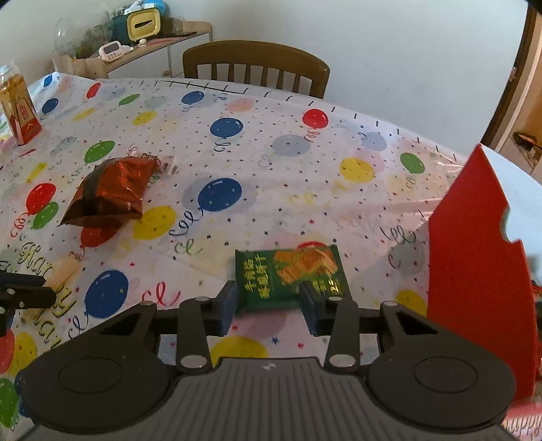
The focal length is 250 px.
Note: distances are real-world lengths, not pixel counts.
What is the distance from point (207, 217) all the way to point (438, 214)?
0.741ft

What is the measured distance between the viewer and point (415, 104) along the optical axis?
82.8 cm

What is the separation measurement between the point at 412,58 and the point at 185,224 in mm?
1012

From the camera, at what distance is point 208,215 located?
0.221 meters

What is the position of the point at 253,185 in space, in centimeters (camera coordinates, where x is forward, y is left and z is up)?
(25.0, 1.5, 4.2)

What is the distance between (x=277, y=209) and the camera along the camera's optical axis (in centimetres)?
23.1

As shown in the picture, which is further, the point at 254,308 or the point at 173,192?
the point at 173,192

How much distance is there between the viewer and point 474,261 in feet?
0.431

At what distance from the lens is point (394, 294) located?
18.3 centimetres

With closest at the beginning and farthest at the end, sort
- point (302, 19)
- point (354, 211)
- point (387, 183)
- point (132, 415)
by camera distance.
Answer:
point (132, 415) < point (354, 211) < point (387, 183) < point (302, 19)

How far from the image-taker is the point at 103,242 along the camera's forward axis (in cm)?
19.4

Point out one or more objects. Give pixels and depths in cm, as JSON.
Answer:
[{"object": "flat green biscuit packet", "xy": [288, 275], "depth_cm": 17.8}, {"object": "red cardboard box", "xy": [474, 271], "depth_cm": 12.7}]

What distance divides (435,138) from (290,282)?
110.7cm

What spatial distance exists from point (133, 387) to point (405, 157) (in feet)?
1.217

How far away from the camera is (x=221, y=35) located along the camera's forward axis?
33.80 inches

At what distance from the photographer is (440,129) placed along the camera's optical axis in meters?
0.853

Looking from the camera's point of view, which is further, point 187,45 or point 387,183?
point 187,45

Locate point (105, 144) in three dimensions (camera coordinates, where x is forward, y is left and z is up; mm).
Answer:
(290, 230, 116)
